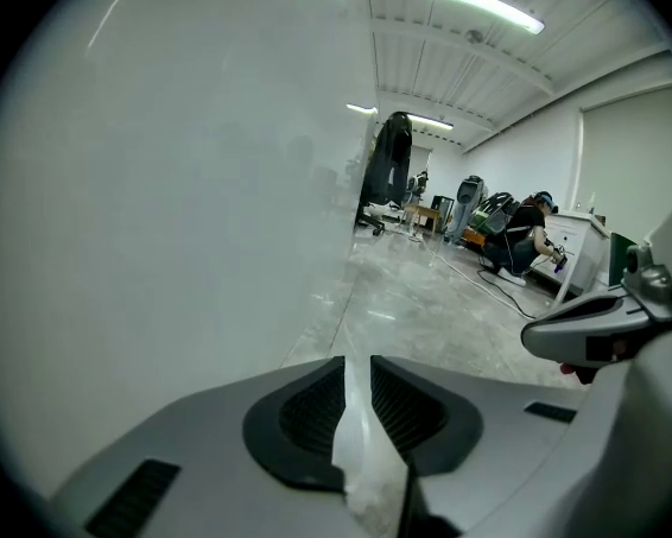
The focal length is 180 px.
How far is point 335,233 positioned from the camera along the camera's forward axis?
39.5 cm

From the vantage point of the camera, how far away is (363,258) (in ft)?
2.674

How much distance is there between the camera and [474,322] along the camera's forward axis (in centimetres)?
42.9

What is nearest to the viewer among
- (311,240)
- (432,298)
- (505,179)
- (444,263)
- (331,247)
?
(311,240)

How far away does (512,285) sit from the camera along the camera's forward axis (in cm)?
93.6

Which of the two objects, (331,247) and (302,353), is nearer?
(302,353)

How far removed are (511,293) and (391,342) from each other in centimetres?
97.6

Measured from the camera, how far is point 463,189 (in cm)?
199.2

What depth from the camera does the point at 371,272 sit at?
2.164 feet

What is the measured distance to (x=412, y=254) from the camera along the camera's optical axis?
108.6 cm

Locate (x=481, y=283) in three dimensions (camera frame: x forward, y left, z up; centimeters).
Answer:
(80.5, -80.1, -7.9)

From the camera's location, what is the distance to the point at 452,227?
239.2cm

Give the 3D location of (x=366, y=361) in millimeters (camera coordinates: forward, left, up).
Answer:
(276, -48, -155)

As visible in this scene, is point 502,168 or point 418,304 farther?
point 502,168

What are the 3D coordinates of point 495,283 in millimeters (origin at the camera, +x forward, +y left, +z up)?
(873, -998, -89)

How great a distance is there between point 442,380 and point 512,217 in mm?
1628

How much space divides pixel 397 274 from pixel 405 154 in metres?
1.329

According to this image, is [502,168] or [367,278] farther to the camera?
[502,168]

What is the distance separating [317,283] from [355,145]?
31.0 centimetres

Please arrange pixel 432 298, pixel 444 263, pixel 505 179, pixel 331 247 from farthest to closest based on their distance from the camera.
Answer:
pixel 505 179 > pixel 444 263 > pixel 432 298 > pixel 331 247

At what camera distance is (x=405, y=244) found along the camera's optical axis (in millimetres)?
1423

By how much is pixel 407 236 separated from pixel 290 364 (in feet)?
6.371

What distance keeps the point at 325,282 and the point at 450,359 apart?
0.315m
